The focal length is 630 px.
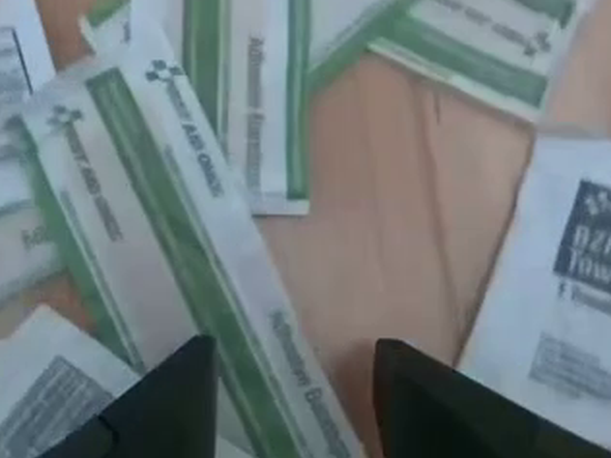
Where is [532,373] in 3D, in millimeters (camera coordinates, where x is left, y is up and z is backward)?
(-41, -27, -118)

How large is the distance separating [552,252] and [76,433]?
0.093 meters

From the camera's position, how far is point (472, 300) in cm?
12.0

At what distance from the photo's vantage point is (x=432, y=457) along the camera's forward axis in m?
0.082

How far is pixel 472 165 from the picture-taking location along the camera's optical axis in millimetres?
125

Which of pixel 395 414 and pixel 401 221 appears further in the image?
pixel 401 221

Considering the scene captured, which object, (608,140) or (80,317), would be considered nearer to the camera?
(80,317)

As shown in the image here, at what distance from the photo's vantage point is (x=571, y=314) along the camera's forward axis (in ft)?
0.401

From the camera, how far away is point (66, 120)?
112 mm

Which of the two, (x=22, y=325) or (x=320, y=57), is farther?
(x=320, y=57)

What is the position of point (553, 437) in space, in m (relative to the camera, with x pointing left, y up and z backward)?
(-0.027, -0.023, -0.072)

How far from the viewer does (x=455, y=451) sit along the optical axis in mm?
76

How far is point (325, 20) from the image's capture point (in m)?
0.125

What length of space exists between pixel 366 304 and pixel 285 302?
1.5cm

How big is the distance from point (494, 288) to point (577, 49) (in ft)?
0.176

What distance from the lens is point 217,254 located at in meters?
0.112

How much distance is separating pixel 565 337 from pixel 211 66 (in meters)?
0.083

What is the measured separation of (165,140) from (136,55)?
0.058ft

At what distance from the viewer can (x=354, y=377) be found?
11.3 cm

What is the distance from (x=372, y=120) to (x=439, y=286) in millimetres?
34

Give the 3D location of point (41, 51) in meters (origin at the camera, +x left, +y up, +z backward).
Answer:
(0.049, 0.033, -0.114)
